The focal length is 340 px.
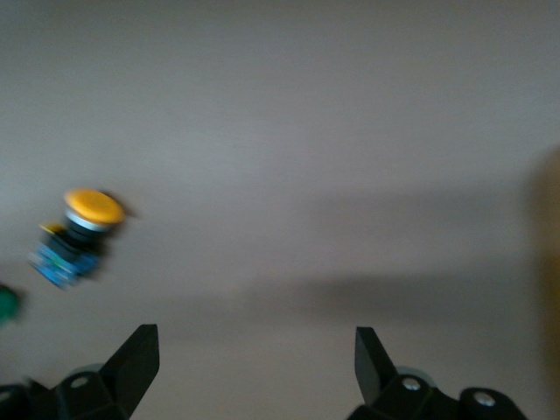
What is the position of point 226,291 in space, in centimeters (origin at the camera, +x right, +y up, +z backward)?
(-4.7, -6.7, -28.3)

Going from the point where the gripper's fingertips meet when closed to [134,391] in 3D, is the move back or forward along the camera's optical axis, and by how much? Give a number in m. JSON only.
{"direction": "back", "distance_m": 0.038}

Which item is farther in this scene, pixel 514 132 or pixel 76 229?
pixel 76 229

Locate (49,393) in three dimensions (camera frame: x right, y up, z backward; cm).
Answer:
(-7.3, -5.7, -10.5)

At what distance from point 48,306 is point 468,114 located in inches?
15.38

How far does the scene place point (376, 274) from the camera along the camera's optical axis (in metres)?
0.261

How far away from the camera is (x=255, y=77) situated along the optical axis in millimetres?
258

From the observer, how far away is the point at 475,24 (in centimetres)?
23.0

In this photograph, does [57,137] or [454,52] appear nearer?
[454,52]

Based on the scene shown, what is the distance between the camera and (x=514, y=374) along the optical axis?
9.93 inches

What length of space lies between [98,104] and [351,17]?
21.3cm

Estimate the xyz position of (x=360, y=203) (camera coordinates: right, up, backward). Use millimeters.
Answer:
(59, 6, -257)

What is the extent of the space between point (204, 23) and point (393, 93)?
0.503ft

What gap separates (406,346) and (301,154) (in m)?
0.170

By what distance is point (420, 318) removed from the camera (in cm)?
25.9

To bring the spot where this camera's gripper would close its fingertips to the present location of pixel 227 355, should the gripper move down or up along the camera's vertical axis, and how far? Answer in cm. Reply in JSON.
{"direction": "down", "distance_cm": 6.4}

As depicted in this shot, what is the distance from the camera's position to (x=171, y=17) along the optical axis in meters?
0.262

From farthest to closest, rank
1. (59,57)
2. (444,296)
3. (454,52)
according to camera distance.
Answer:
(59,57)
(444,296)
(454,52)

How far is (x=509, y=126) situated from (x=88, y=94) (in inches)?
12.86

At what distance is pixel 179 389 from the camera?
30.0 cm

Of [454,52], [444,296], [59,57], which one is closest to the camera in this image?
[454,52]

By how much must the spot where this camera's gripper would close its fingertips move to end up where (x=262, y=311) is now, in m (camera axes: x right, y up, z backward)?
(-0.006, -0.023, -0.116)

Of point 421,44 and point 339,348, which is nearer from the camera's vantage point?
point 421,44

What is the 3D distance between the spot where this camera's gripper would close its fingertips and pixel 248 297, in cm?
11.8

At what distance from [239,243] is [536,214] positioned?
0.721 feet

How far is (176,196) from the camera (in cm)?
28.0

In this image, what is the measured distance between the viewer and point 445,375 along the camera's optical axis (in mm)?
261
